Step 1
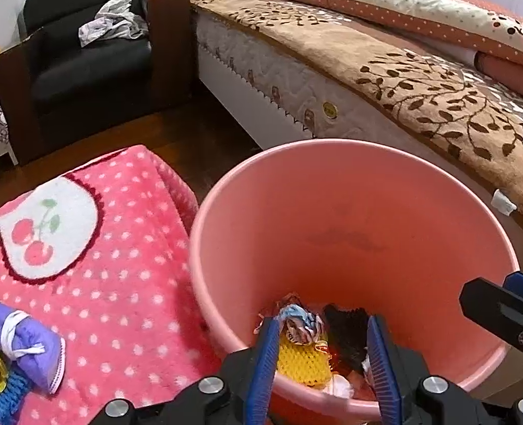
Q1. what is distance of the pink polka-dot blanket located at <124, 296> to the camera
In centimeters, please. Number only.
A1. 20

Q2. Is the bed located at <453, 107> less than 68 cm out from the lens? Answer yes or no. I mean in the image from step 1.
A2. yes

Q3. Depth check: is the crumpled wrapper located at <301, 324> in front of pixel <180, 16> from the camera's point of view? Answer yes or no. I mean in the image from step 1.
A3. yes

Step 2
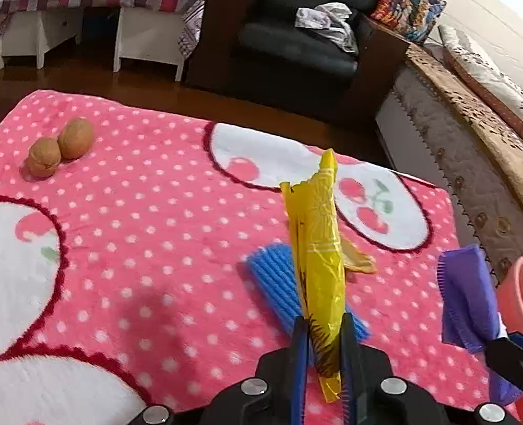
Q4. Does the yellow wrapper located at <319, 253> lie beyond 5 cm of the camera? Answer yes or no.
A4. yes

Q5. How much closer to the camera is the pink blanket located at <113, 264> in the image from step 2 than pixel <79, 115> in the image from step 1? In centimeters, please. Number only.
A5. 99

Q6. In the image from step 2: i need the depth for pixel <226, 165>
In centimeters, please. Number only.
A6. 29

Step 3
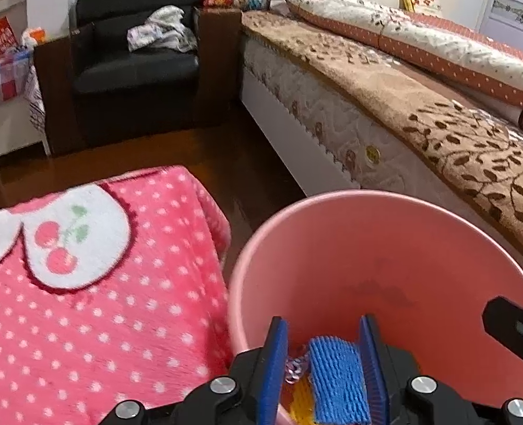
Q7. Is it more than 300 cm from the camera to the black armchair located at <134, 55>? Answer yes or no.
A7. no

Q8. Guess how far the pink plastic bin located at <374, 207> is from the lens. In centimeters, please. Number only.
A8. 25

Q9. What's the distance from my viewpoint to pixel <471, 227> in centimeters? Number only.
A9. 22

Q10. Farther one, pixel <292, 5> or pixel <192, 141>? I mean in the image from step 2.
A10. pixel <292, 5>

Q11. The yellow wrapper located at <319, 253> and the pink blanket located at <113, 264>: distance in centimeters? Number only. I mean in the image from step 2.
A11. 15

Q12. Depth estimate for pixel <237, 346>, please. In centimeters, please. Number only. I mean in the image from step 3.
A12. 15

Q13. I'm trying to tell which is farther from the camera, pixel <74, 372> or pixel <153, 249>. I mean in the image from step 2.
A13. pixel <153, 249>

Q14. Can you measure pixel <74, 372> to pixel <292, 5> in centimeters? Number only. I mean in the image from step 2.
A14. 171

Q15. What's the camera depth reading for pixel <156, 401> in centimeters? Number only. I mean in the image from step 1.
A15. 15

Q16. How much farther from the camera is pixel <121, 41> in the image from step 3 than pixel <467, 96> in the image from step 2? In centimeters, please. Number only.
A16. 38

